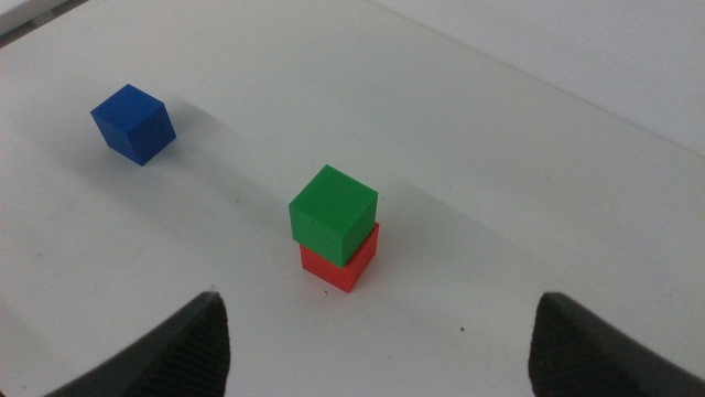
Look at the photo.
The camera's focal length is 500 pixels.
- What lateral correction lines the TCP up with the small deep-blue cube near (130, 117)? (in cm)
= left by 22.2
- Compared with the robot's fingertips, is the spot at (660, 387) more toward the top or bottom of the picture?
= Bottom
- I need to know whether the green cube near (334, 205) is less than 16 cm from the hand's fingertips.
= No
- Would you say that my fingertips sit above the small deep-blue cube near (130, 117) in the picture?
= No
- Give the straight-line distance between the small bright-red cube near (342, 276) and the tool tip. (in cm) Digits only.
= 30.9
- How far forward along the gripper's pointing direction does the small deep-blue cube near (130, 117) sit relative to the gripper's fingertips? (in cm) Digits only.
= 37.7
